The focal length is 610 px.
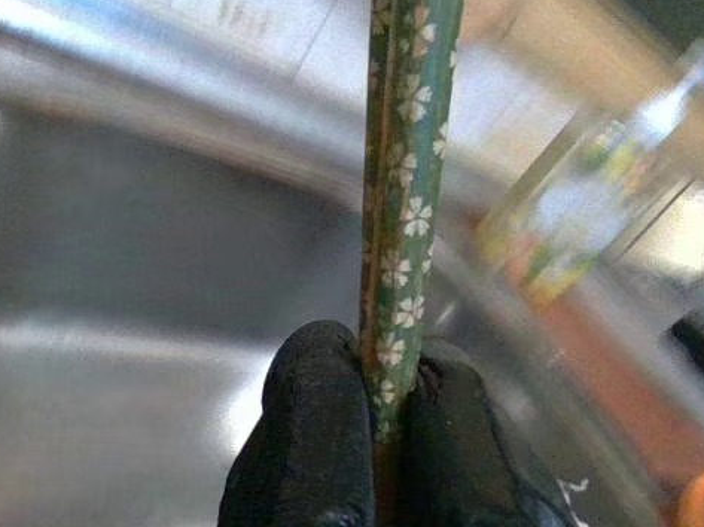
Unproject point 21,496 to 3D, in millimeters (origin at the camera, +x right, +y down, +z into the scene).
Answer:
(-172, 121, 295)

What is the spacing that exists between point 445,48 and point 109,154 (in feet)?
0.867

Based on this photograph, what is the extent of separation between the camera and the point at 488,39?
44.5 centimetres

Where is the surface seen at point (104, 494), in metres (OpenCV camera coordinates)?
(-0.139, 0.130, 0.322)

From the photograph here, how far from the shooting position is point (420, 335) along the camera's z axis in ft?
0.254

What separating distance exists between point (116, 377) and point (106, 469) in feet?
0.201

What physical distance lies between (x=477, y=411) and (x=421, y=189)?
2.7 cm

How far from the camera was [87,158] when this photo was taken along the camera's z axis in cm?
29.0

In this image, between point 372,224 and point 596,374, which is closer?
point 372,224

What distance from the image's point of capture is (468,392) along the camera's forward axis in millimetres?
76

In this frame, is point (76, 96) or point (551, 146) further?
point (551, 146)

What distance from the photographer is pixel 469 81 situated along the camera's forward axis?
1.573 feet

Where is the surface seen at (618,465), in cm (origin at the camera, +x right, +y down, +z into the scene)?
(15.2, 11.6, 34.4)

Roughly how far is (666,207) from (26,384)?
52.6cm

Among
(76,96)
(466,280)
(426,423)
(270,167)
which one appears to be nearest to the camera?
(426,423)

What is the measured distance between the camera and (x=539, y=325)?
43.9 cm

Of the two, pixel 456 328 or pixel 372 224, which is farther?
pixel 456 328

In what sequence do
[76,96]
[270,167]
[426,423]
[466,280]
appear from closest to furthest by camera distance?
[426,423] → [76,96] → [270,167] → [466,280]

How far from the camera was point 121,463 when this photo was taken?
13.43 inches

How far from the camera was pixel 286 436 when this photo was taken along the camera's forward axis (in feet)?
0.209

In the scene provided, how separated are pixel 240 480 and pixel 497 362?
0.345 metres

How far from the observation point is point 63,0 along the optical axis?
1.052 feet

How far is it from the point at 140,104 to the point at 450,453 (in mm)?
316
